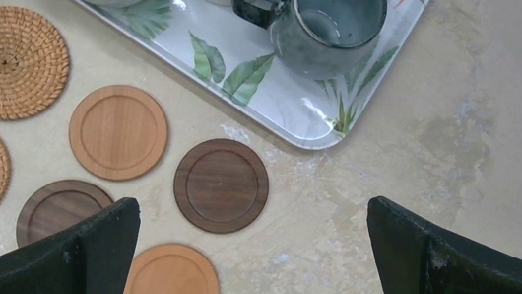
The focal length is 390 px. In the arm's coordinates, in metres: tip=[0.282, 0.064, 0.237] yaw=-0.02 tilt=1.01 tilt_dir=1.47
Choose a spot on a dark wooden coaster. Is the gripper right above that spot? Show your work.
Dark wooden coaster: at (222, 178)
Spot straight below the gripper: (223, 204)
Gap right in the image ~ -0.002 m
Gap up in the image ~ 0.026 m
Image right, in the arm's axes = (cos(yaw), sin(yaw)) = (cos(-0.02), sin(-0.02)) = (1.000, -0.020)
Image up, in the arm's axes = (-sin(yaw), cos(yaw)) = (0.020, 1.000)
Move = gap right * image right + gap up * image up = -0.002 * (1.000, -0.020) + 0.026 * (0.020, 1.000) = (-0.001, 0.026) m
Target = tip + move = (0.282, 0.064) + (-0.001, 0.026) = (0.281, 0.090) m
Distance to move = sqrt((-0.001)**2 + 0.026**2) = 0.026 m
Lined up (within 0.02 m)? 0.026 >= 0.02, so no
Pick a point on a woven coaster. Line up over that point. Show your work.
Woven coaster: at (7, 59)
Spot straight below the gripper: (223, 204)
Gap right in the image ~ -0.201 m
Gap up in the image ~ 0.133 m
Image right, in the arm's axes = (cos(yaw), sin(yaw)) = (cos(-0.02), sin(-0.02)) = (1.000, -0.020)
Image up, in the arm's axes = (-sin(yaw), cos(yaw)) = (0.020, 1.000)
Move = gap right * image right + gap up * image up = -0.201 * (1.000, -0.020) + 0.133 * (0.020, 1.000) = (-0.198, 0.137) m
Target = tip + move = (0.282, 0.064) + (-0.198, 0.137) = (0.084, 0.201) m
Distance to move = sqrt((-0.198)**2 + 0.137**2) = 0.241 m
Lined up before moving (within 0.02 m)? 0.241 >= 0.02, so no
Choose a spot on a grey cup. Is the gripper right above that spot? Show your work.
Grey cup: at (324, 19)
Spot straight below the gripper: (223, 204)
Gap right in the image ~ 0.098 m
Gap up in the image ~ 0.185 m
Image right, in the arm's axes = (cos(yaw), sin(yaw)) = (cos(-0.02), sin(-0.02)) = (1.000, -0.020)
Image up, in the arm's axes = (-sin(yaw), cos(yaw)) = (0.020, 1.000)
Move = gap right * image right + gap up * image up = 0.098 * (1.000, -0.020) + 0.185 * (0.020, 1.000) = (0.102, 0.183) m
Target = tip + move = (0.282, 0.064) + (0.102, 0.183) = (0.384, 0.247) m
Distance to move = sqrt(0.102**2 + 0.183**2) = 0.210 m
Lined up (within 0.02 m)? 0.210 >= 0.02, so no
